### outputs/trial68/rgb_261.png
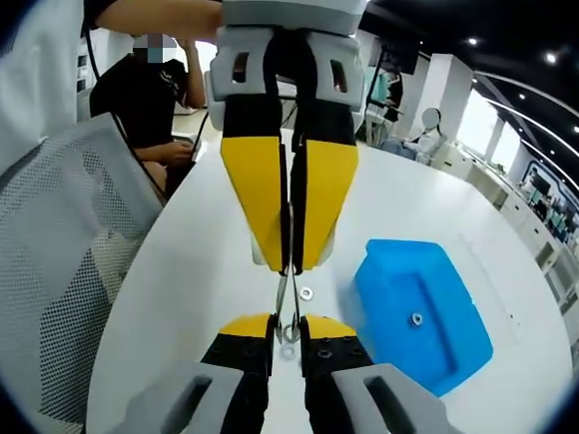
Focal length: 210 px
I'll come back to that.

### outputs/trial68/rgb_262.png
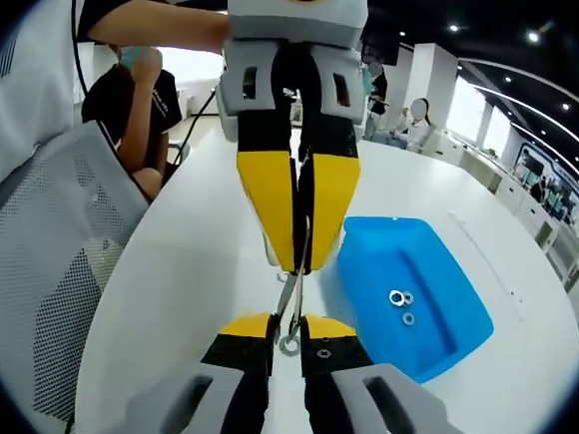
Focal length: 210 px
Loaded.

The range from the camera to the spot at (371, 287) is 155 millimetres.
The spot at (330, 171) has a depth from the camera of 82 millimetres.
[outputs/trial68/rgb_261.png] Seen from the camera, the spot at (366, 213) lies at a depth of 343 millimetres.
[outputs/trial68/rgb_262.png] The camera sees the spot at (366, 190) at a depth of 382 millimetres.
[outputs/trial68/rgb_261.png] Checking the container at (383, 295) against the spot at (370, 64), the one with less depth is the container at (383, 295).
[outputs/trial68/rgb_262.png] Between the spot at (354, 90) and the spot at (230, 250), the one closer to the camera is the spot at (354, 90).
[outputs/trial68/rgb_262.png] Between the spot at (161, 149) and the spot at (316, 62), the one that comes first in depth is the spot at (316, 62).
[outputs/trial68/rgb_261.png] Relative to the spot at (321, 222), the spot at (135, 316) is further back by 68 millimetres.
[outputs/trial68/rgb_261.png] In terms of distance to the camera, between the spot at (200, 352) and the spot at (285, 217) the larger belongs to the spot at (200, 352).
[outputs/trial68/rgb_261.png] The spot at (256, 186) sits 68 millimetres from the camera.
